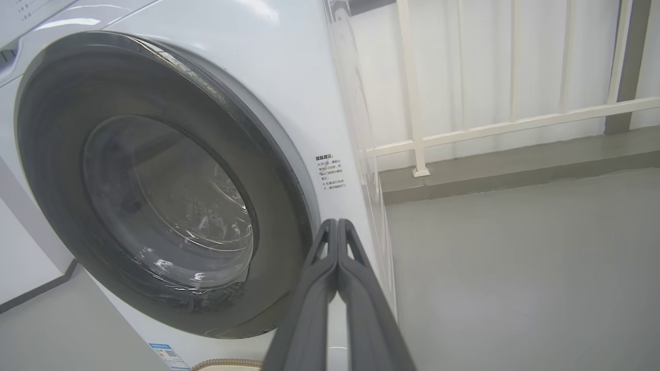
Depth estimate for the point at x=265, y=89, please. 27.3 centimeters
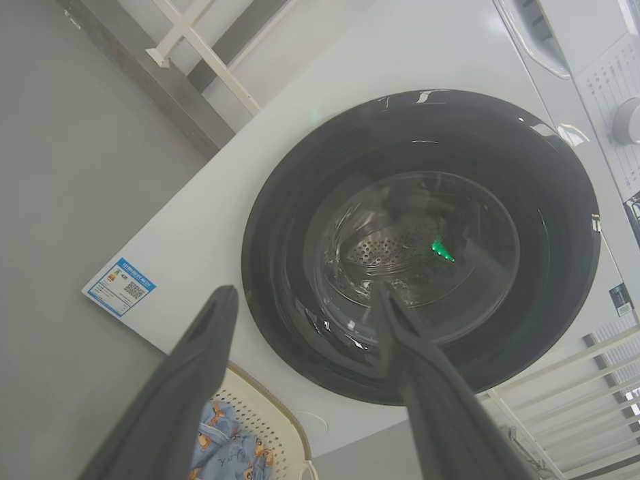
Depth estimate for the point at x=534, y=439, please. 166.4 centimeters
